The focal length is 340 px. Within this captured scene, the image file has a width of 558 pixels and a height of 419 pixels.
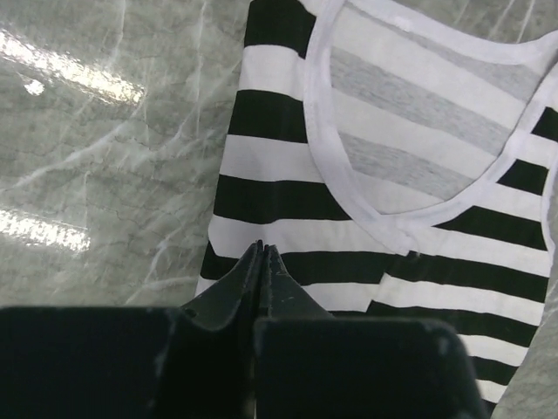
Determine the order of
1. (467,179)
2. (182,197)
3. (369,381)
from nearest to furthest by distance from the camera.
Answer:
(369,381) → (182,197) → (467,179)

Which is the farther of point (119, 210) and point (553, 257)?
point (553, 257)

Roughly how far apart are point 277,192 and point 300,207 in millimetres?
16

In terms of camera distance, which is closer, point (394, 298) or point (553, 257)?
point (394, 298)

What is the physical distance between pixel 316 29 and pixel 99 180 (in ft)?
0.416

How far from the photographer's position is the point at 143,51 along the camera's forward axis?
0.484ft

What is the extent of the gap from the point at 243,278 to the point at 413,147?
15.0cm

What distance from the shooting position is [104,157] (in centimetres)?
15.2

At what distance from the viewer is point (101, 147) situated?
0.151 meters

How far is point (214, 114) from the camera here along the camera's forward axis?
6.43 inches

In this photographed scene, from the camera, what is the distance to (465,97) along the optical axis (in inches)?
8.20

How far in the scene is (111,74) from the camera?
0.146m

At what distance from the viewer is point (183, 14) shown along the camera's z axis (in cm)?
14.9

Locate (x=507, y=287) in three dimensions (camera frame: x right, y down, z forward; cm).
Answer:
(17.5, 5.8, 25.7)

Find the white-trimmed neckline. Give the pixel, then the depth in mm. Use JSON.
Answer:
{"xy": [318, 131], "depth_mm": 182}

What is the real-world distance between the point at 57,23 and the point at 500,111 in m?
0.249

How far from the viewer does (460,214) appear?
229mm

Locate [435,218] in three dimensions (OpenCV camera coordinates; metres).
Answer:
(0.103, 0.005, 0.222)
